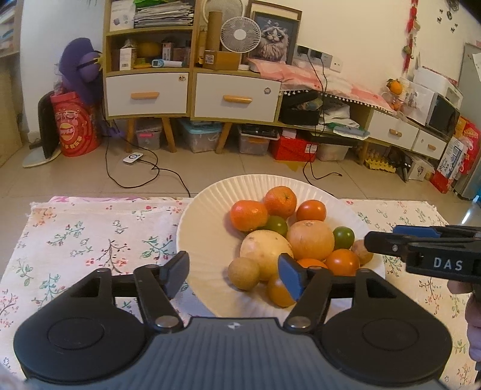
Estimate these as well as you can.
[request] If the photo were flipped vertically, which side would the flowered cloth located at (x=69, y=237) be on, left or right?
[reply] left
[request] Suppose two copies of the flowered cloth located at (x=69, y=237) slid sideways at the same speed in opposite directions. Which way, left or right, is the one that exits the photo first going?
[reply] left
